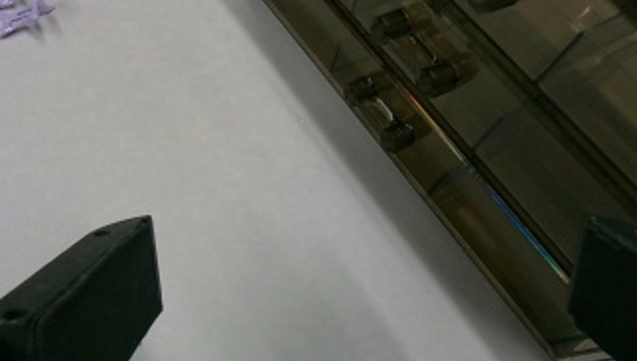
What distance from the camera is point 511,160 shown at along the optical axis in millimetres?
138

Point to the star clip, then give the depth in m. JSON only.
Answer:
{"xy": [16, 4], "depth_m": 0.188}

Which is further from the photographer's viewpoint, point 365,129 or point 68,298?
point 365,129

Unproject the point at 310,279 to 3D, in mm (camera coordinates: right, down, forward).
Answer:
(-3, 36, 154)

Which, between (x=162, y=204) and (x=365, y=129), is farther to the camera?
(x=365, y=129)

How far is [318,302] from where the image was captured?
0.493 ft

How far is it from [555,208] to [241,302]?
106mm

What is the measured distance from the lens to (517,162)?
0.137 meters

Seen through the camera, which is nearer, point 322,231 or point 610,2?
point 610,2

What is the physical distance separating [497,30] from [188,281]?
12.5cm

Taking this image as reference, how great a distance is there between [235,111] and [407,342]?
0.114 metres

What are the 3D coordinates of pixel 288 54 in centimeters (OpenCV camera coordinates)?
(-1.4, -5.9, 20.5)

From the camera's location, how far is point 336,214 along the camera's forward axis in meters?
0.169

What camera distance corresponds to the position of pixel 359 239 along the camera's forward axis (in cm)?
16.5

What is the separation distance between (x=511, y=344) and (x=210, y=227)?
0.120m

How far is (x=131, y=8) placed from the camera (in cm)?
19.9

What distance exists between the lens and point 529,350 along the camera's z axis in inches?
6.18

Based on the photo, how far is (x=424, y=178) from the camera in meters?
0.175
